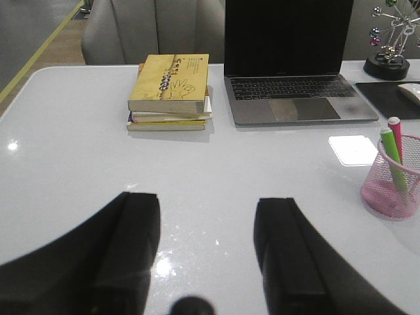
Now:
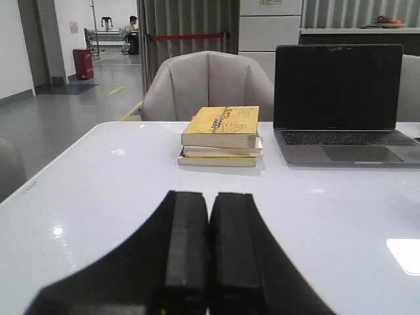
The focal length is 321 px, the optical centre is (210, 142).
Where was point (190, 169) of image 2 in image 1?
[140, 136]
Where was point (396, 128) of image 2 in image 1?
[340, 72]
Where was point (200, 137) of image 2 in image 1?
[148, 103]
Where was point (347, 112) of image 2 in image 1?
[296, 58]
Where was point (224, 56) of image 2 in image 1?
out of view
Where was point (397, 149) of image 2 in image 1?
[336, 102]
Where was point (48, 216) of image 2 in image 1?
out of view
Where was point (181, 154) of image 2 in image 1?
[129, 119]
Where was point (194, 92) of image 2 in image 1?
[140, 20]
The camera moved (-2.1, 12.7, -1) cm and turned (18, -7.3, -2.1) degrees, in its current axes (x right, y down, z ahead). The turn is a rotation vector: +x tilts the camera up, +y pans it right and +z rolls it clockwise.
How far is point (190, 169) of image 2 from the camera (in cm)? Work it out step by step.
Match in image 1: (140, 136)
Lens distortion: small
Corrected for the turn = (140, 136) rotated by (-18, 7.3, 2.1) degrees = (179, 237)
Shift in y = 237 − 169 = 68 px
Pixels from centre = 237 − 142 = 95 px
Depth = (focal length × move down − pixels from centre × move ahead) / shift = (321 × 12.7 − 95 × (-1)) / 68 = (4076.7 − (-95)) / 68 = 4171.7 / 68 = 61.3 cm
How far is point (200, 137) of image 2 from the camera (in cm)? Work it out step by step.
Match in image 1: (148, 103)
Lens distortion: small
Corrected for the turn = (148, 103) rotated by (-18, 7.3, 2.1) degrees = (189, 203)
Shift in y = 203 − 137 = 66 px
Pixels from centre = 203 − 142 = 61 px
Depth = (focal length × move down − pixels from centre × move ahead) / shift = (321 × 12.7 − 61 × (-1)) / 66 = (4076.7 − (-61)) / 66 = 4137.7 / 66 = 62.7 cm
